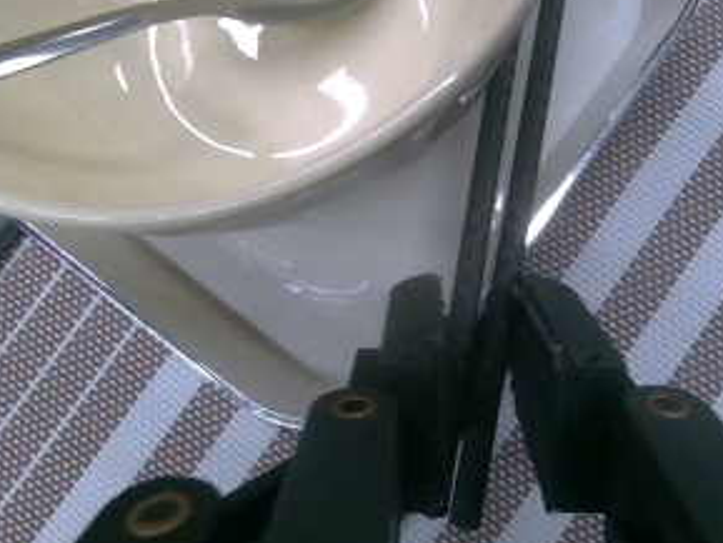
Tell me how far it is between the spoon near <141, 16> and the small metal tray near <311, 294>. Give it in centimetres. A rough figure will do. Approximately 7 cm.
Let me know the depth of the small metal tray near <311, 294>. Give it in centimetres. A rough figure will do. Approximately 14 cm.
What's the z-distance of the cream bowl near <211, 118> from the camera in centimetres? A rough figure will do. Approximately 13 cm.
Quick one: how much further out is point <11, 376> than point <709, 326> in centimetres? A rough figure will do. Approximately 3 cm.
